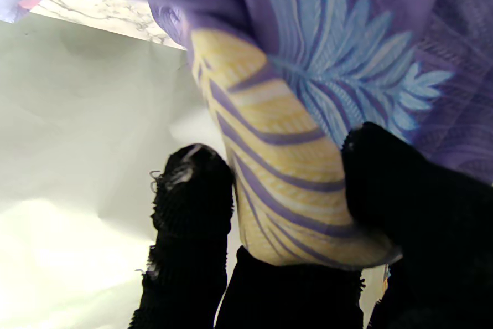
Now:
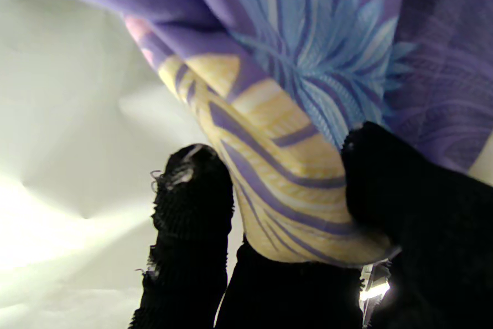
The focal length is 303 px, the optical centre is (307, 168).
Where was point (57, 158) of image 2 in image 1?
[123, 189]
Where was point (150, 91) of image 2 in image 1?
[196, 116]
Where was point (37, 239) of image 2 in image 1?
[115, 264]
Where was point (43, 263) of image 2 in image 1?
[122, 286]
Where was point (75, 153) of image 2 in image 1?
[138, 183]
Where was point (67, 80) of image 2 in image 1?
[123, 117]
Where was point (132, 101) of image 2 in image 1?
[181, 127]
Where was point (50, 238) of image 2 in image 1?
[125, 262]
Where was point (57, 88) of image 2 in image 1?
[116, 125]
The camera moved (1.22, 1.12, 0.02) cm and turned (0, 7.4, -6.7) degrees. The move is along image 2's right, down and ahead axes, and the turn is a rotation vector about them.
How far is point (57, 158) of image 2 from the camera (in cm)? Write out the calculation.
In image 1: (123, 189)
Lens distortion: small
With the camera's turn undone = (123, 189) rotated by (0, -7.4, 6.7) degrees = (63, 165)
Parallax in y = 165 - 158 = 7 px, too small to triangulate
Estimated depth ≈ 48.7 cm
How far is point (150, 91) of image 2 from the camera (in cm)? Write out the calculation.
In image 1: (196, 116)
Lens distortion: small
With the camera's turn undone = (196, 116) rotated by (0, -7.4, 6.7) degrees = (157, 97)
Parallax in x = 157 - 150 = 7 px, too small to triangulate
Estimated depth ≈ 63.6 cm
